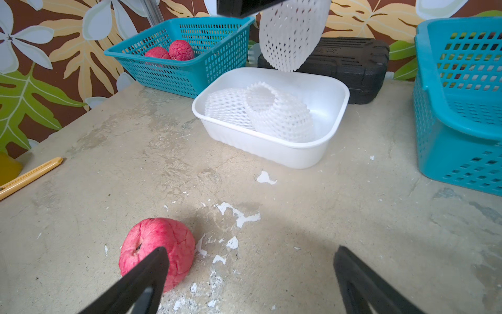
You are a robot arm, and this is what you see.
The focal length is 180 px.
**If the end effector travels 8 cm straight along where it's pointed, does it stop short of the round red apple at (155, 232)?**
no

**Should the hand be moved left or right to match up with the white plastic tray at (323, 93)?**
right

**Is the black case at (351, 59) left or right of the robot hand?**
right

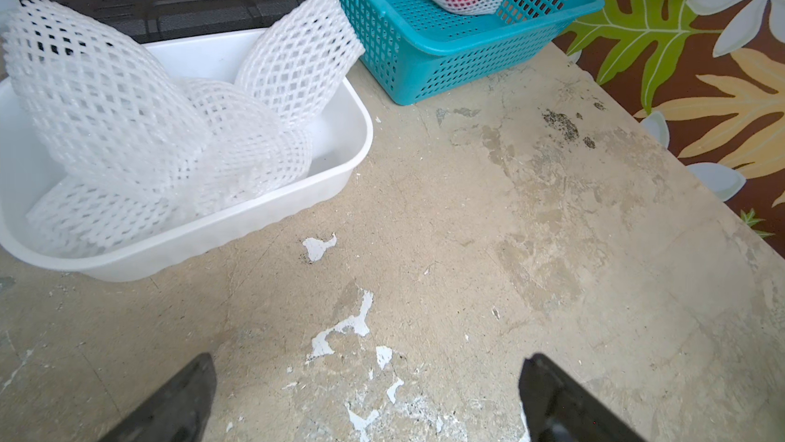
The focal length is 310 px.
**If the end effector travels 13 cm straight along where it's pointed, does it stop short of the teal basket at (433, 50)?**
yes

**Should the hand be moved left or right to match up with the white tray at (21, 172)?**
left

**Is the teal basket at (433, 50) left or right of the robot hand?**
right

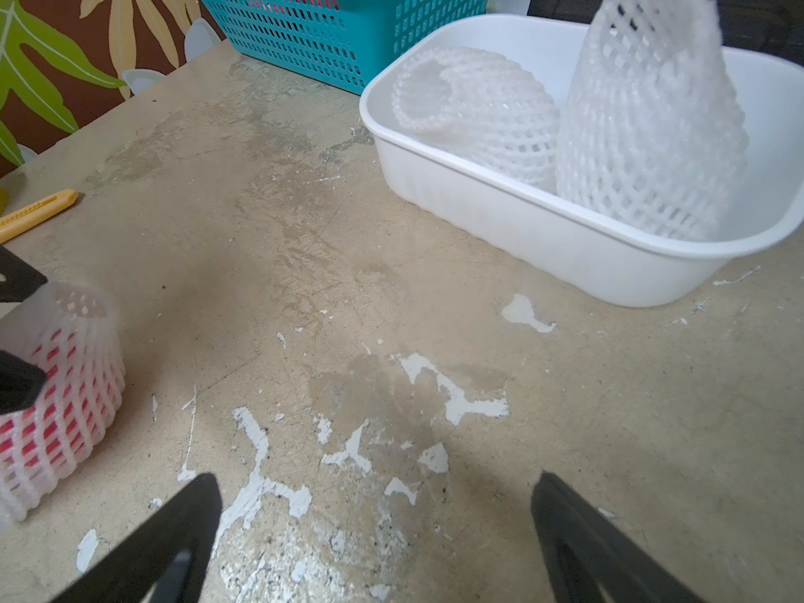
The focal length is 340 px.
**If the end effector travels 70 cm straight along where it's pointed, does it stop short of the teal basket at (337, 40)?**
no

**Should the hand be moved left or right to match up with the teal basket at (337, 40)?**
left

